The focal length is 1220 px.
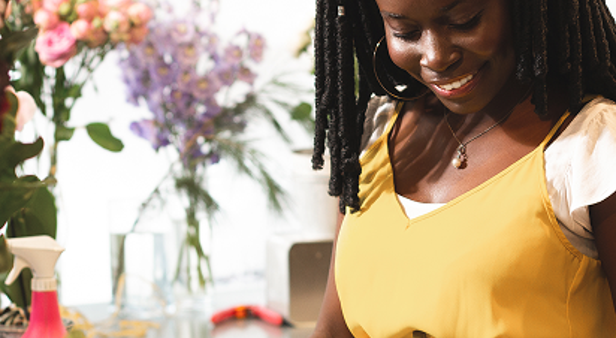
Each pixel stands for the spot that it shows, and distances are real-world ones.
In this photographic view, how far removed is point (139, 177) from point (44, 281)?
1.21m

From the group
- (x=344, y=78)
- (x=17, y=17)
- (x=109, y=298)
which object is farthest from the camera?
(x=109, y=298)

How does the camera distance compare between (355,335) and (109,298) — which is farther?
(109,298)

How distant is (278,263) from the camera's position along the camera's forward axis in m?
2.40

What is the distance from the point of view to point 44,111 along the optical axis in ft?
7.43

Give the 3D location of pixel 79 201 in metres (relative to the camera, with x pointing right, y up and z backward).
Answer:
(-0.51, -0.07, -2.72)

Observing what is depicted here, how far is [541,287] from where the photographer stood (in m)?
1.23

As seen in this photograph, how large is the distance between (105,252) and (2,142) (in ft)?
6.86

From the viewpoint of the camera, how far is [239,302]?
261 cm

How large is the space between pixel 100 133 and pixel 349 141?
69 centimetres

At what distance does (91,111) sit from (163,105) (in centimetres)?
29

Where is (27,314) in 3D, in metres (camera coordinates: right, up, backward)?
(-0.44, -0.23, -1.89)

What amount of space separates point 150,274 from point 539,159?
1.33 meters

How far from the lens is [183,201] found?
258cm

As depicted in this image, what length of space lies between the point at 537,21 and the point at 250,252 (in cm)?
179

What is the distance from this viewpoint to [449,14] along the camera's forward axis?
122 cm

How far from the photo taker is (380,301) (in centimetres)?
133

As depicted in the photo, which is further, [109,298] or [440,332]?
[109,298]

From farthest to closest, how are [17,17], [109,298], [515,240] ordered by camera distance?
[109,298] → [17,17] → [515,240]

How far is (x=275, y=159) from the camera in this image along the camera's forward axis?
2.91 m

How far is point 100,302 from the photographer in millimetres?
2712

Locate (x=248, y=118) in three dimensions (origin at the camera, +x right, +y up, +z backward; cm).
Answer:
(-13, 11, -261)
